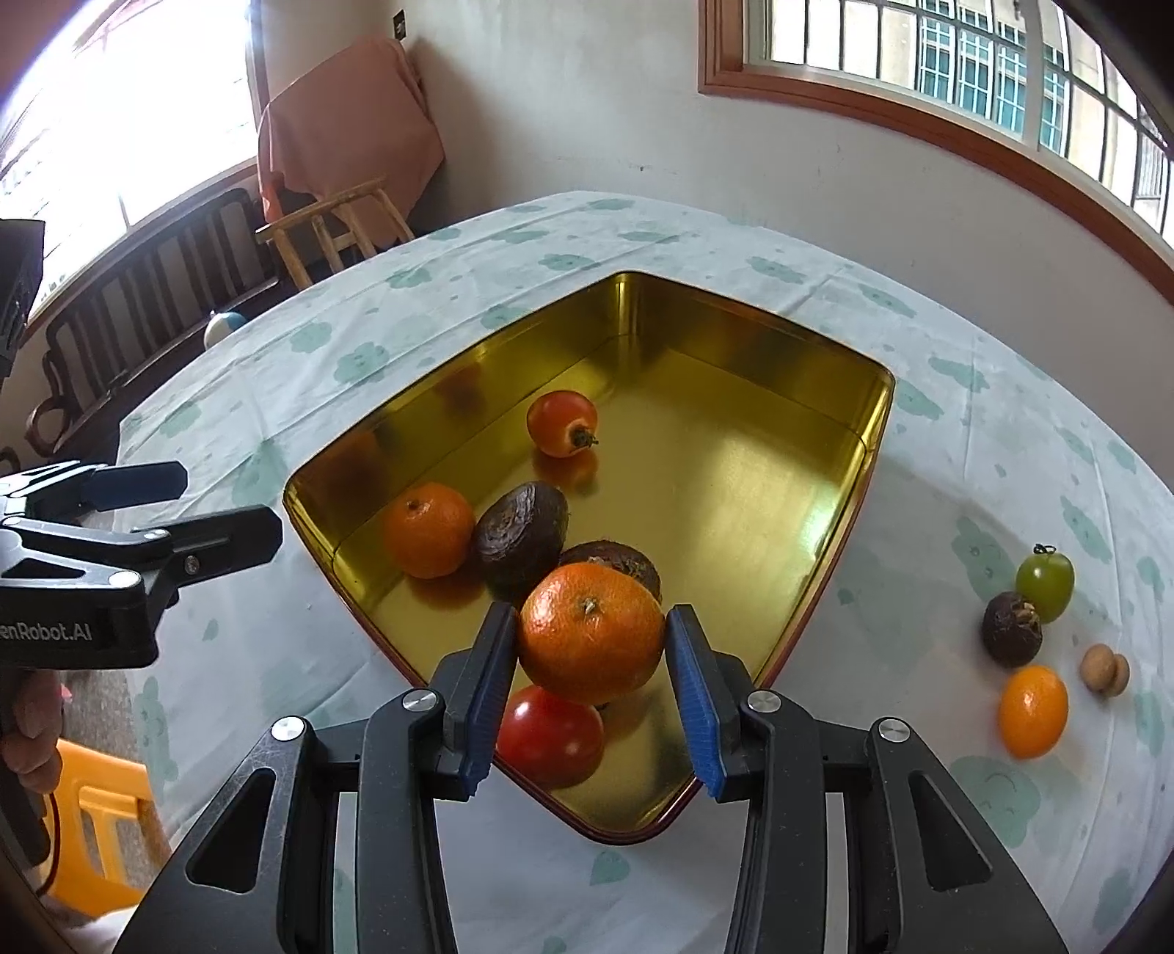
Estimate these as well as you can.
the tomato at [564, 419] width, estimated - 3.2 centimeters
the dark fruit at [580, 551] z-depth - 15.2 centimeters
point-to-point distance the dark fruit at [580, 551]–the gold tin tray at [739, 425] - 12.2 centimeters
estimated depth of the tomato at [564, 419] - 19.5 centimeters
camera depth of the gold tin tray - 22.4 centimeters
